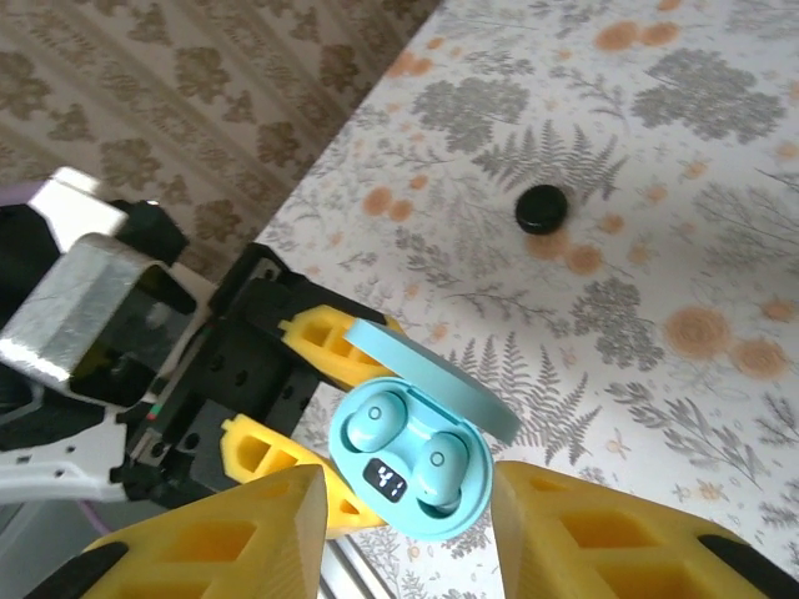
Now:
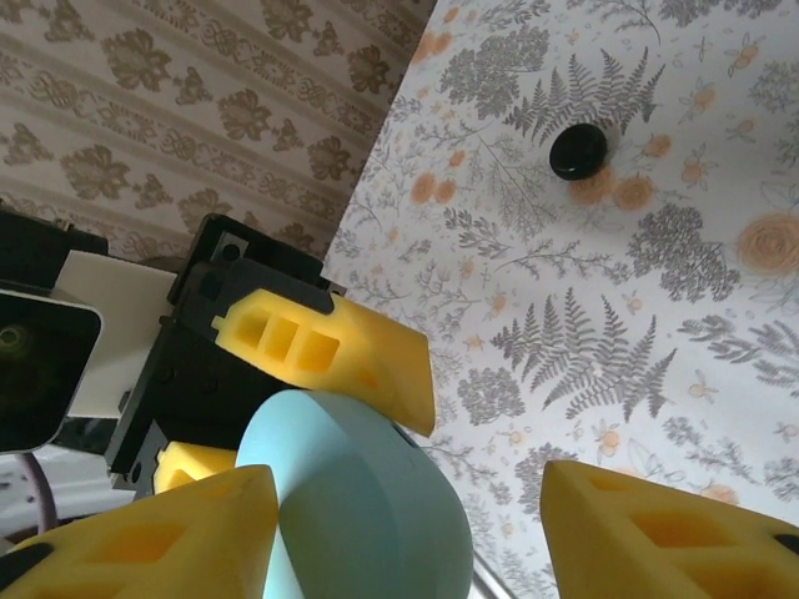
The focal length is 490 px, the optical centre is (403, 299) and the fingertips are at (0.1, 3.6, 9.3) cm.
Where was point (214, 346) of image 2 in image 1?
[277, 342]
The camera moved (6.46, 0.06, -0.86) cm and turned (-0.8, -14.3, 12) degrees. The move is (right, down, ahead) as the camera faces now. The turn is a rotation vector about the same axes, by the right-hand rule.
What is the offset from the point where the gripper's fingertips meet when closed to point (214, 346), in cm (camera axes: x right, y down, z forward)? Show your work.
Same point in image 1: (277, 342)
Lens distortion: small
Corrected for the turn = (277, 342) rotated by (0.8, 14.3, -12) degrees = (412, 346)
Parallax in x = 412 − 214 = 198 px
Pixels from centre = 412 − 403 = 9 px
Depth = (focal length × move right − pixels from centre × move ahead) ÷ parallax = (490 × 6.46 − 9 × (-0.86)) ÷ 198 = (3165.4 − (-7.74)) ÷ 198 = 3173.14 ÷ 198 = 16.0 cm
Right of the camera = (x − centre x) × depth ÷ focal length = (214 − 403) × 16.0 ÷ 490 = -6.2 cm
Down from the camera = (y − centre y) × depth ÷ focal length = (346 − 299) × 16.0 ÷ 490 = 1.5 cm
Offset = (right, down, depth) − fingertips = (-6.2, 1.5, 16.0) − (0.1, 3.6, 9.3) = (-6.3, -2.1, 6.7) cm
Is that point where the fingertips would close? no
